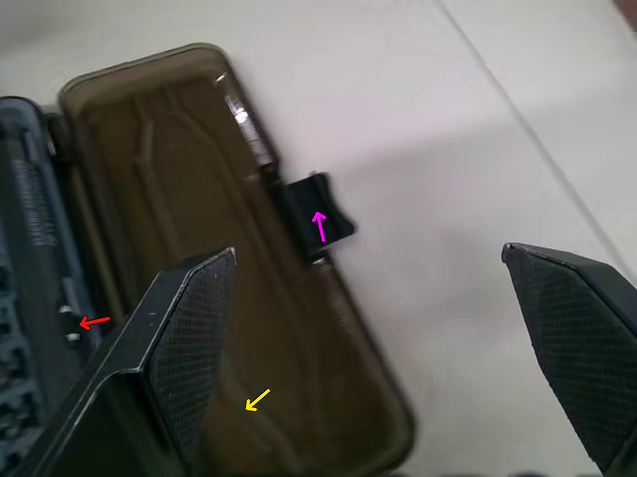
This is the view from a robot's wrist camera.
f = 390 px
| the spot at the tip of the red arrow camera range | 135 millimeters |
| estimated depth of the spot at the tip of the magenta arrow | 167 millimeters |
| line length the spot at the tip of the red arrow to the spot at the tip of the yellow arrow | 65 millimeters |
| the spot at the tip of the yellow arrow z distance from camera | 136 millimeters |
